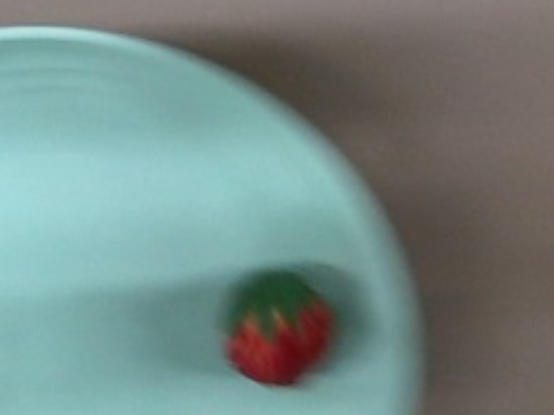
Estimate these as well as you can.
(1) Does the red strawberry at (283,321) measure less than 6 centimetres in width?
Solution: Yes
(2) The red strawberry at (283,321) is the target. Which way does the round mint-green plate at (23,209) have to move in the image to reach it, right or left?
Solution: Right
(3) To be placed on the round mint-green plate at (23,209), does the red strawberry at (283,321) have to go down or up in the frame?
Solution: Up
